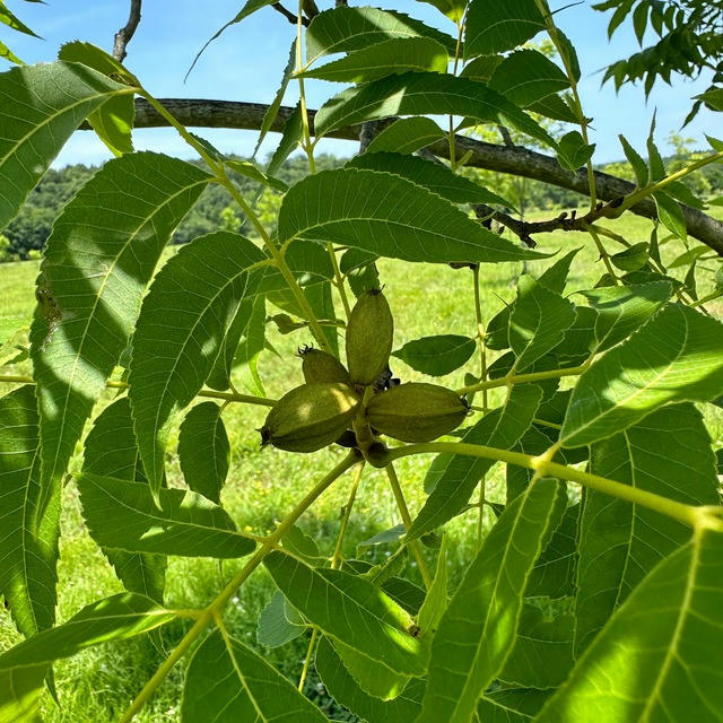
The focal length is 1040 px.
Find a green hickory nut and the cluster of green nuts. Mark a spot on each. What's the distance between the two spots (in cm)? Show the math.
Green hickory nut: pixel (416, 411), depth ≈ 37.8 cm
Cluster of green nuts: pixel (359, 393), depth ≈ 40.0 cm
Gap in the image plane ≈ 2.1 cm
Depth gap = 40.0 - 37.8 = 2.2 cm
Total distance = √(gap in the image plane² + depth gap²) = √(2.1² + 2.2²) = 3.0 cm
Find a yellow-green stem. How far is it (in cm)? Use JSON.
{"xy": [562, 473], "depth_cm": 28.4}
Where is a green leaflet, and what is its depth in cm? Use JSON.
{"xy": [98, 286], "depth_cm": 32.0}
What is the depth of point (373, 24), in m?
0.411
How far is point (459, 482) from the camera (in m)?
0.344
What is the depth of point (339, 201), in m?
0.335
